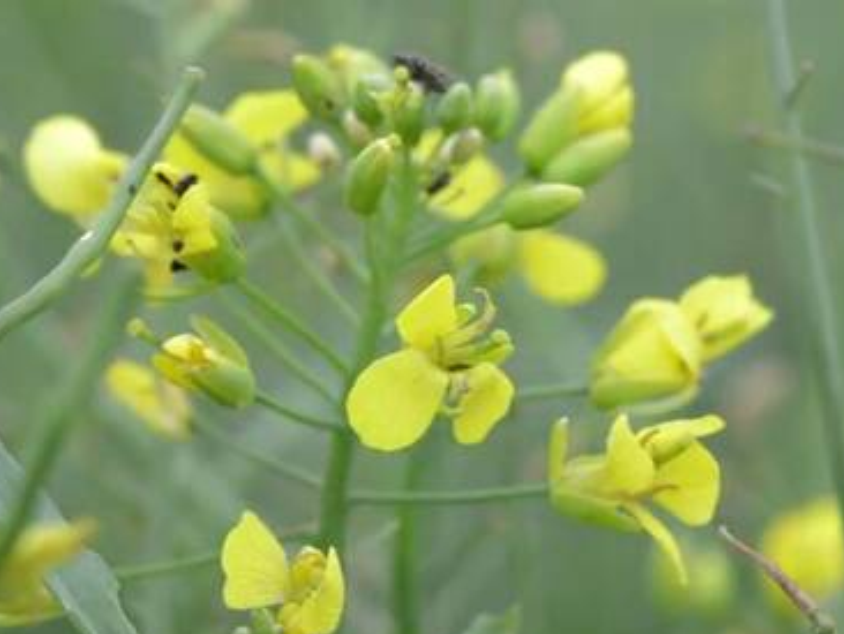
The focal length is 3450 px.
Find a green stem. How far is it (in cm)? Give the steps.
Location: (448, 496)
Endpoints: (351, 499), (547, 492)
Apparent size = sqrt((547 - 351)^2 + (499 - 492)^2) = 196 px
Physical size ≈ 1.8 cm
Distance from the camera = focal length * physical size / apparent size = 3450 * 1.8 / 196 = 31.7 cm
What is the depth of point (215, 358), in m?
0.310
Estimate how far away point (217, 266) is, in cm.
31.6
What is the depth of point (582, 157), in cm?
33.6
